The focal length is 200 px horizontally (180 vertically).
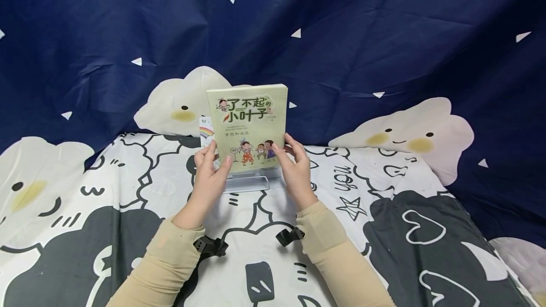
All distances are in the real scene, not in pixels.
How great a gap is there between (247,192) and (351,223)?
0.269 m

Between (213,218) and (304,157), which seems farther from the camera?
(213,218)

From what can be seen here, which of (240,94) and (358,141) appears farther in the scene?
(358,141)

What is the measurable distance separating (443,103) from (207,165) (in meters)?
0.652

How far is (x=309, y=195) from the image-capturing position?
0.366m

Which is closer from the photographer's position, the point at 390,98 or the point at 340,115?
the point at 390,98

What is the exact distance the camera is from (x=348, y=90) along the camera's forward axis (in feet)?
1.759

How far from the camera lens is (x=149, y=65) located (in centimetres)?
51.7

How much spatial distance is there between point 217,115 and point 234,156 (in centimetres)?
10.6

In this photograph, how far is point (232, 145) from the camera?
435mm

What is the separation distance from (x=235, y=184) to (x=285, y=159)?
0.232 m

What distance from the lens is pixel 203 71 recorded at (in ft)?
1.726

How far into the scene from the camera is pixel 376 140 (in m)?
0.689

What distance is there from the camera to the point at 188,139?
694mm

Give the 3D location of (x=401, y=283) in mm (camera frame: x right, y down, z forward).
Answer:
(260, 282, 396)

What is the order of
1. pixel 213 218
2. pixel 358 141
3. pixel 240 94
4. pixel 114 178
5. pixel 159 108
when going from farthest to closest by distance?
pixel 358 141 > pixel 159 108 > pixel 114 178 > pixel 213 218 > pixel 240 94

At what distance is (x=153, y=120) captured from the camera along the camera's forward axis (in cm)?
65.4

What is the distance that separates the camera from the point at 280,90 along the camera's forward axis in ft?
1.250

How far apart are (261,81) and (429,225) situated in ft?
1.926

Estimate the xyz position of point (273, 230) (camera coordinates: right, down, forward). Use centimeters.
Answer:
(1.3, 19.6, 46.3)

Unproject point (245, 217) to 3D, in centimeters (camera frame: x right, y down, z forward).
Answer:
(-5.5, 16.9, 48.5)

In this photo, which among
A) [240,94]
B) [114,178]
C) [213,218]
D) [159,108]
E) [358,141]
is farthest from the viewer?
[358,141]

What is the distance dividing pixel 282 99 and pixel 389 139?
482mm
